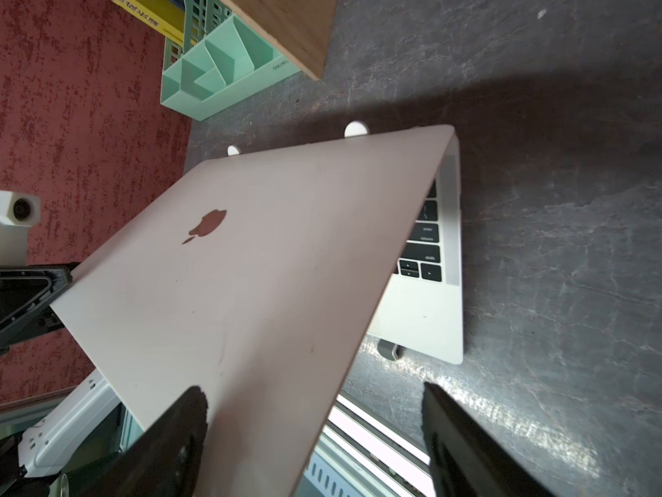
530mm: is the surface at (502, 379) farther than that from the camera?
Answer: no
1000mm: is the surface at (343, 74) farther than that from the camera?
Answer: no
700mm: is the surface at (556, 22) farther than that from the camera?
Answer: no
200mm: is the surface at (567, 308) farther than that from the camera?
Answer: yes
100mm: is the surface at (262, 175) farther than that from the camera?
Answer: yes
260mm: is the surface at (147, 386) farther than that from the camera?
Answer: no
